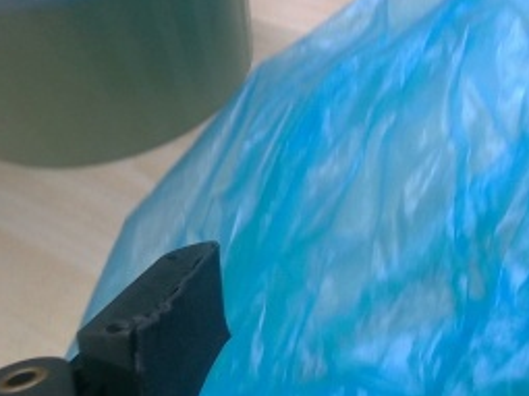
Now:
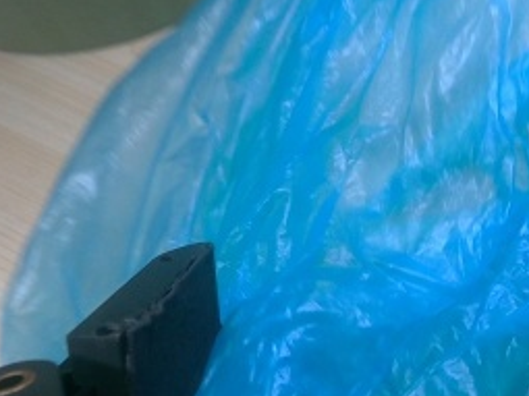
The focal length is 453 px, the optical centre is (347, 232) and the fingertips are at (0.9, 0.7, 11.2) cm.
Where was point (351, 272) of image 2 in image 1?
[326, 380]
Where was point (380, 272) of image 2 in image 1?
[351, 383]
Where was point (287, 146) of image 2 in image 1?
[266, 255]
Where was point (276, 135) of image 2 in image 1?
[256, 245]
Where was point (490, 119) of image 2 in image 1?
[448, 240]
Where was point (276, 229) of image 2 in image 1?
[252, 337]
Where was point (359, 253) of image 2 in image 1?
[333, 362]
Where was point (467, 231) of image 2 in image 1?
[428, 342]
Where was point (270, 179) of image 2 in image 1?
[250, 285]
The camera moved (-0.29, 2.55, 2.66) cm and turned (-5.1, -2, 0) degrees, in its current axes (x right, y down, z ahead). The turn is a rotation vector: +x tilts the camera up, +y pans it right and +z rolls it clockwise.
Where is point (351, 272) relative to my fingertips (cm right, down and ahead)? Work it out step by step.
Match in image 1: (326, 380)
Lens distortion: small
Without the rotation = (326, 380) rotated by (5.1, 2, 0) degrees = (342, 336)
Parallax in y = 336 - 272 = 64 px
Pixels from centre = 336 - 232 = 104 px
Depth = (focal length * move down - pixels from centre * move ahead) / parallax = (453 * 2.55 - 104 * 2.66) / 64 = (1155.15 - 276.64) / 64 = 878.51 / 64 = 13.7 cm
Right of the camera = (x - centre x) * depth / focal length = (351 - 347) * 13.7 / 453 = 0.1 cm
Down from the camera = (y - centre y) * depth / focal length = (272 - 232) * 13.7 / 453 = 1.2 cm
From the fingertips = (right, down, depth) - fingertips = (0.1, 1.2, 13.7) - (0.9, 0.7, 11.2) = (-0.8, 0.5, 2.5) cm
If I closed now, would that point be between the fingertips? no
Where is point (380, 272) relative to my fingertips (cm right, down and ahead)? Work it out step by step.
Match in image 1: (351, 383)
Lens distortion: small
Without the rotation = (351, 383) rotated by (5.1, 2, 0) degrees = (367, 339)
Parallax in y = 339 - 272 = 67 px
Pixels from centre = 339 - 232 = 107 px
Depth = (focal length * move down - pixels from centre * move ahead) / parallax = (453 * 2.55 - 107 * 2.66) / 67 = (1155.15 - 284.62) / 67 = 870.53 / 67 = 13.0 cm
Right of the camera = (x - centre x) * depth / focal length = (380 - 347) * 13.0 / 453 = 0.9 cm
Down from the camera = (y - centre y) * depth / focal length = (272 - 232) * 13.0 / 453 = 1.1 cm
From the fingertips = (right, down, depth) - fingertips = (0.9, 1.1, 13.0) - (0.9, 0.7, 11.2) = (0.0, 0.4, 1.8) cm
If I closed now, would that point be between the fingertips? no
